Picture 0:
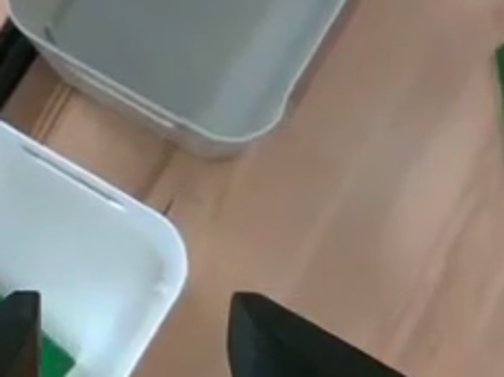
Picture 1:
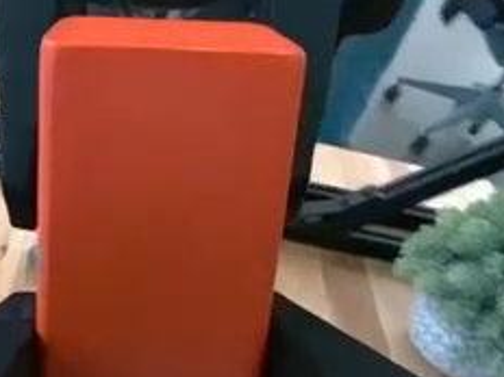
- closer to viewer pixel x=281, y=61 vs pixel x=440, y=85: pixel x=281, y=61
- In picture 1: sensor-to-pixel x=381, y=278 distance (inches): 26
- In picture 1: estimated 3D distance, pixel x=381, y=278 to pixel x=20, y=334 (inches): 23
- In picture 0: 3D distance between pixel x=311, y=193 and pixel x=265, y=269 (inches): 2
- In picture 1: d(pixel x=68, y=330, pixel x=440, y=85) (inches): 116
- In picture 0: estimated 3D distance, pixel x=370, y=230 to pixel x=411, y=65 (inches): 4
